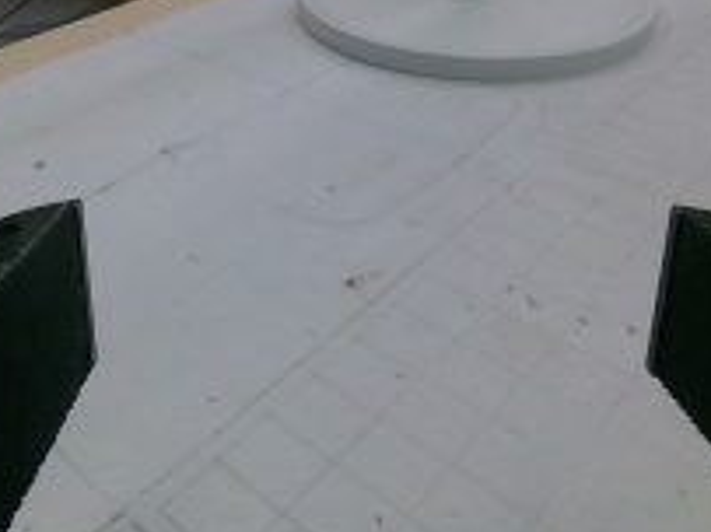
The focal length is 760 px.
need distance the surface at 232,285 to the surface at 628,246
About 14.2 centimeters.

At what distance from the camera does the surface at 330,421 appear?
About 21.7 centimeters.

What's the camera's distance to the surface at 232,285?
About 26.2 centimeters.

